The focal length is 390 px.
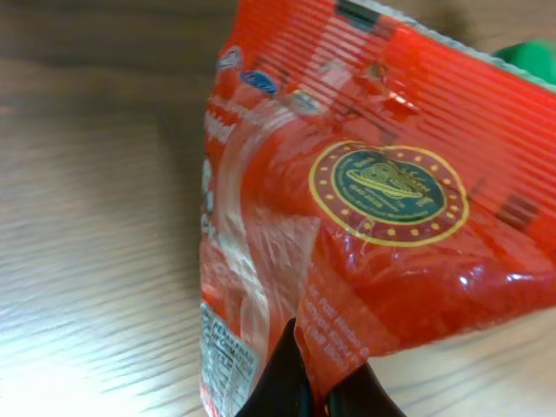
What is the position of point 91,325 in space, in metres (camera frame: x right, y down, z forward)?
(-0.090, 0.057, 0.196)

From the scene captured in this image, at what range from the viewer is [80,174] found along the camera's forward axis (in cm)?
19.2

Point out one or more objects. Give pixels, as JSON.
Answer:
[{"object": "red foil packet", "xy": [410, 198]}]

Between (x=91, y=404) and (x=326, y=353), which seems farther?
(x=91, y=404)

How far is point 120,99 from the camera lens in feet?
0.654

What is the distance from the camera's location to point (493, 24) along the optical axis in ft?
1.126

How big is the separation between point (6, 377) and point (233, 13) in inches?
8.37

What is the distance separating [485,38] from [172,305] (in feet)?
1.117

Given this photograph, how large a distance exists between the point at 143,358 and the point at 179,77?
0.148m

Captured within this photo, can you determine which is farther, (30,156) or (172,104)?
(172,104)

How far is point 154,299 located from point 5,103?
0.366ft

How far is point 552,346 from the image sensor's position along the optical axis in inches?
15.96

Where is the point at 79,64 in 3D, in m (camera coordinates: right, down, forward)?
(-0.093, -0.068, 0.191)

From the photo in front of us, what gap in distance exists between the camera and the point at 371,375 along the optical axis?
0.212ft

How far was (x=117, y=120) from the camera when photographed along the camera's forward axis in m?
0.199

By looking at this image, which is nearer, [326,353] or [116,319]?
[326,353]

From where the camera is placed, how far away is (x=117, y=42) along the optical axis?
19.8cm

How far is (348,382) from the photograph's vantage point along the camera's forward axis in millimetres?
62
